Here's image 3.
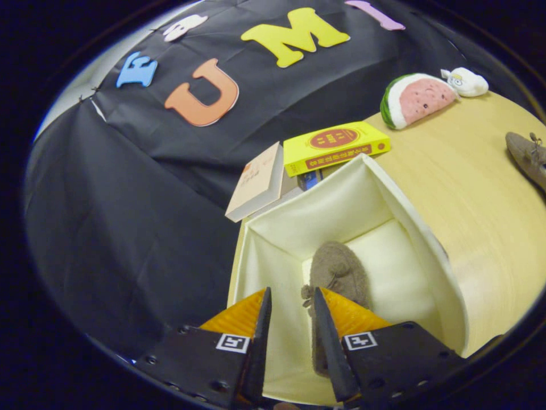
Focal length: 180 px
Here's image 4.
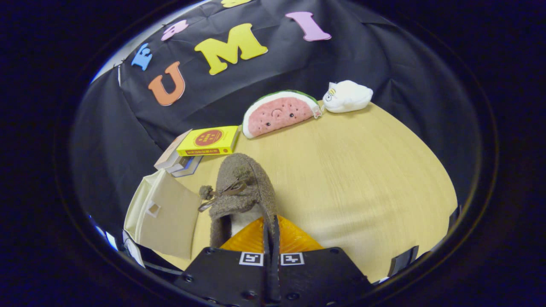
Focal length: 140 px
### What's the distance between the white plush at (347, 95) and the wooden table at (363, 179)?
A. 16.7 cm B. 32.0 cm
B

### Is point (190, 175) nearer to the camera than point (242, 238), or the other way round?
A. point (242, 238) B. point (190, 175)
A

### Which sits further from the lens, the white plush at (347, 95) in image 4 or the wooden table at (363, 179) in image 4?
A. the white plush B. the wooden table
A

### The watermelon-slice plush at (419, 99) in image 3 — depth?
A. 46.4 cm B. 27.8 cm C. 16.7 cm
B

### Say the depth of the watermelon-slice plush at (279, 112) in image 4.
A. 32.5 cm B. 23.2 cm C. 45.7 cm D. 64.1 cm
C

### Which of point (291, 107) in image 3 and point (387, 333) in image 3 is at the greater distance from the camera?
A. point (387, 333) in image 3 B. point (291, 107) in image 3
B

